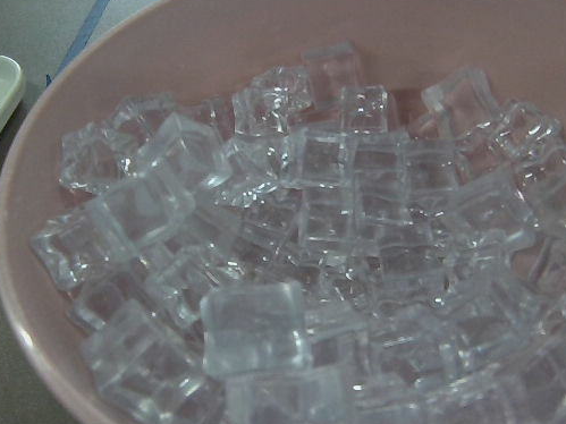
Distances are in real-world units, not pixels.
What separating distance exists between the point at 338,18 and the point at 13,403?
206mm

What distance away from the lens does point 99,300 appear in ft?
0.492

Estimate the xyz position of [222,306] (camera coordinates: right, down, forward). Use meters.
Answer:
(-0.015, 0.024, 0.135)

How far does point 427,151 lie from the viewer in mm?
210

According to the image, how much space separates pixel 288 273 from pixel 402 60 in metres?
0.107

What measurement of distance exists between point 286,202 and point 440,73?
0.089 metres

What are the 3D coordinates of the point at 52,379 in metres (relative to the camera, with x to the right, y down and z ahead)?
(-0.047, 0.034, 0.109)

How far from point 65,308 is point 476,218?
0.461 feet

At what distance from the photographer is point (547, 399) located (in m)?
0.128

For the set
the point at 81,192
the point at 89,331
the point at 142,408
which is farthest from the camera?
the point at 81,192

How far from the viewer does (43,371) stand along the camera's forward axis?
111 millimetres

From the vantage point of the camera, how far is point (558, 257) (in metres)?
0.176

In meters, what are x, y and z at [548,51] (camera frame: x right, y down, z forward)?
(0.098, -0.059, 0.193)

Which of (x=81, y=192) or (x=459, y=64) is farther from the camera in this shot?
(x=459, y=64)

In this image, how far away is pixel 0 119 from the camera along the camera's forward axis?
0.311m

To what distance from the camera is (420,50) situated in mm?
223

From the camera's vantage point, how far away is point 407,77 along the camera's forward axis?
0.231m

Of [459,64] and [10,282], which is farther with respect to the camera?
[459,64]

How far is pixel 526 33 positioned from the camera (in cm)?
19.6

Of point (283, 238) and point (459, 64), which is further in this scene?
point (459, 64)

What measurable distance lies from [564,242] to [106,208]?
5.88 inches

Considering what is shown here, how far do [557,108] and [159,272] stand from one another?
0.156 meters

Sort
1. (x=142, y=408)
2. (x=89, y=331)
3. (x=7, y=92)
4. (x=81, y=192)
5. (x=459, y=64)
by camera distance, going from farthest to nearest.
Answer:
(x=7, y=92), (x=459, y=64), (x=81, y=192), (x=89, y=331), (x=142, y=408)
